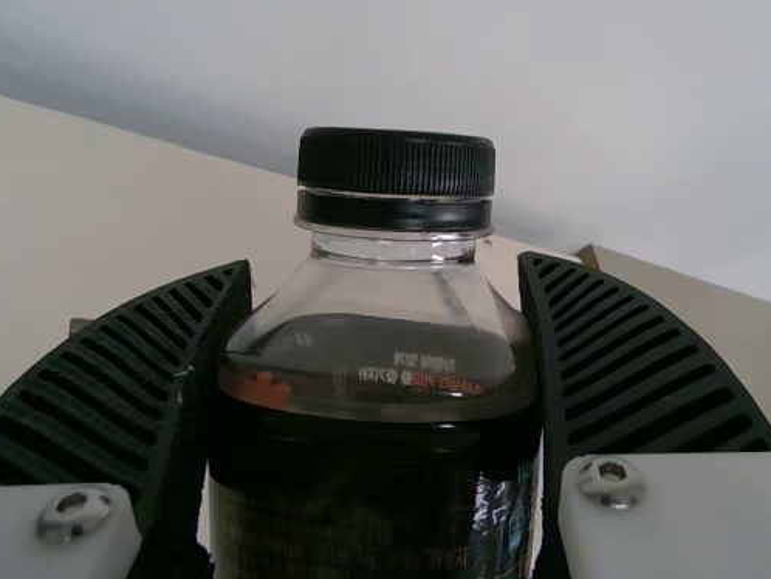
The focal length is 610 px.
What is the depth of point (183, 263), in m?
0.522
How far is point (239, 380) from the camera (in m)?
0.092
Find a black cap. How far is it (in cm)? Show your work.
Pixel: (370, 178)
Endpoints: (392, 230), (398, 131)
Size in pixels = √((398 − 392)² + (230 − 131)²) = 99 px
Real size ≈ 1.6 cm
Depth = focal length × real size ÷ size in pixels = 610 × 1.6 ÷ 99 = 9.9 cm
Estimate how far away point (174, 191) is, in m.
0.548
